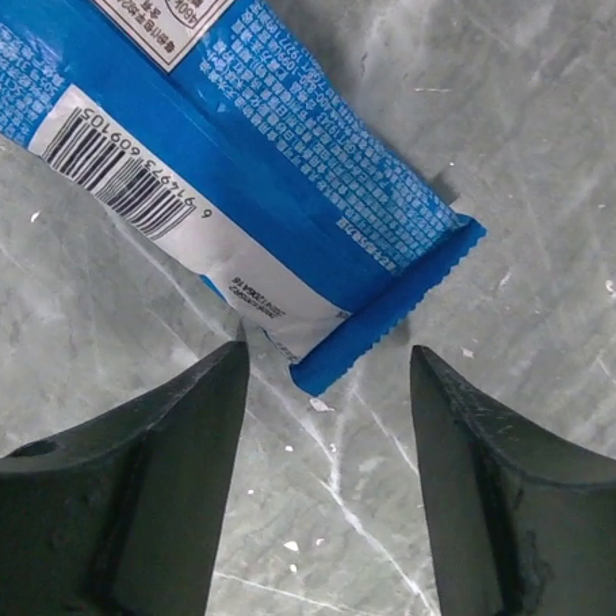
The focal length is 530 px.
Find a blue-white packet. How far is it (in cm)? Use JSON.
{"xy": [159, 87], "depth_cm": 9.8}
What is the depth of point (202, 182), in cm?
10.7
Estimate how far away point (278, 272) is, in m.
0.122
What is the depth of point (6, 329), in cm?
14.0
